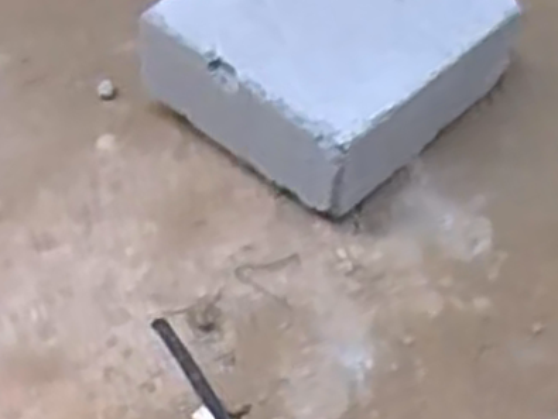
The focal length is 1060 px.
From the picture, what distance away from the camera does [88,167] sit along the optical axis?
723mm

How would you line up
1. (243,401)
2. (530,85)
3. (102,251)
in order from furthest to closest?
(530,85) > (102,251) > (243,401)

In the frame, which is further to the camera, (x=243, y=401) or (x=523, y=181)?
(x=523, y=181)

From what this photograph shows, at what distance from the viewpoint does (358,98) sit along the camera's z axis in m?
0.640

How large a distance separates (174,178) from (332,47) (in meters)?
0.141

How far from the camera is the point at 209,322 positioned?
642 millimetres

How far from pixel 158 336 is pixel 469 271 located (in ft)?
0.644

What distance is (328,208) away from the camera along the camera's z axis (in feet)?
2.169

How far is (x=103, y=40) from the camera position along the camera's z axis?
811mm

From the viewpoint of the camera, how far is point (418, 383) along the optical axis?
0.619 meters

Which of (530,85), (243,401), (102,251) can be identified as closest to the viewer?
(243,401)

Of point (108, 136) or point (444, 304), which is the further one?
point (108, 136)

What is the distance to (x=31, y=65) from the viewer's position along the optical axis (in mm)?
785

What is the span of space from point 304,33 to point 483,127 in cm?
14.9

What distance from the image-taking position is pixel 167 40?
678 millimetres

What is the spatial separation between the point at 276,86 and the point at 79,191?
0.154 meters

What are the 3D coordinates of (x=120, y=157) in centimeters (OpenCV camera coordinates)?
(-10.6, -3.5, 73.1)

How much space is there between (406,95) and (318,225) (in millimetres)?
101

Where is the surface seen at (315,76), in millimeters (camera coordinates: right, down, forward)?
(23, -81, 651)

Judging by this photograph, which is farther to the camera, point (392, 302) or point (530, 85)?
point (530, 85)

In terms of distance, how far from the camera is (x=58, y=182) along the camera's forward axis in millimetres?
714

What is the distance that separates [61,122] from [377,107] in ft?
0.782

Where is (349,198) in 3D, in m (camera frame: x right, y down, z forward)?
(0.044, -0.007, 0.655)
